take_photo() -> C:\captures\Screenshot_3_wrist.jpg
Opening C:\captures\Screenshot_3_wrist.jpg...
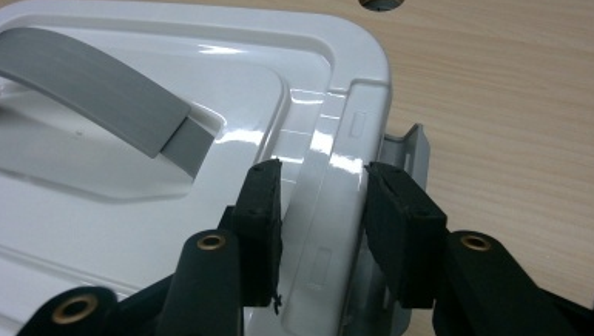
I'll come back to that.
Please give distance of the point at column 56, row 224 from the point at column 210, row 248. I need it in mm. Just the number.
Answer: 154
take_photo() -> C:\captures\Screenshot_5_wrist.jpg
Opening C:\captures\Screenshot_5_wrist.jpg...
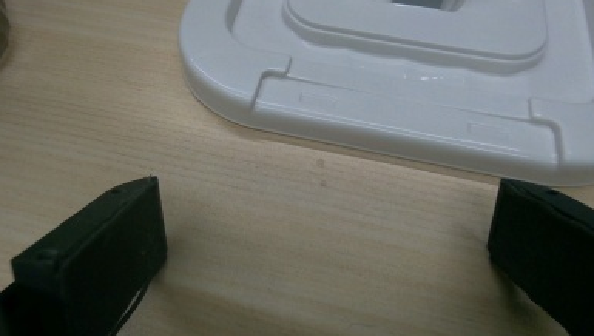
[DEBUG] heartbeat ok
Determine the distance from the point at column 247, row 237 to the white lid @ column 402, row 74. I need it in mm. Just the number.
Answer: 77
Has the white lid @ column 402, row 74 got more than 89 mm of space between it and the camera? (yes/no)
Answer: Yes.
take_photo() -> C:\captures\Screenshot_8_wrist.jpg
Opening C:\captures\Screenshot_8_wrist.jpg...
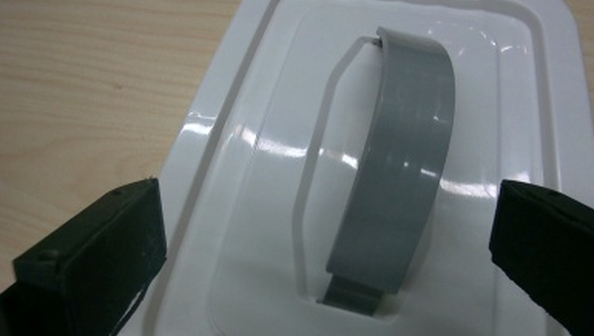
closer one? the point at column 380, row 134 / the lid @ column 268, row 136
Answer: point at column 380, row 134
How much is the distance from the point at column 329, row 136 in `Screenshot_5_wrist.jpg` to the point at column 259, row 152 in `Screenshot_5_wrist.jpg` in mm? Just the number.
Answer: 23
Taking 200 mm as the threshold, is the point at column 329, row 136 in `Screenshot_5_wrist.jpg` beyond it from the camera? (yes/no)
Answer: No.
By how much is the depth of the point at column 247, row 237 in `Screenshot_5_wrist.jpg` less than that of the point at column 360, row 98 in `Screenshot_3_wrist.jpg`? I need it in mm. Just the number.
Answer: 58
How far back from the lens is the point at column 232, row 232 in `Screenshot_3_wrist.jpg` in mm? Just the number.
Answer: 75
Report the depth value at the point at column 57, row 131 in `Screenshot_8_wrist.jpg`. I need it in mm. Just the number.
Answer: 169
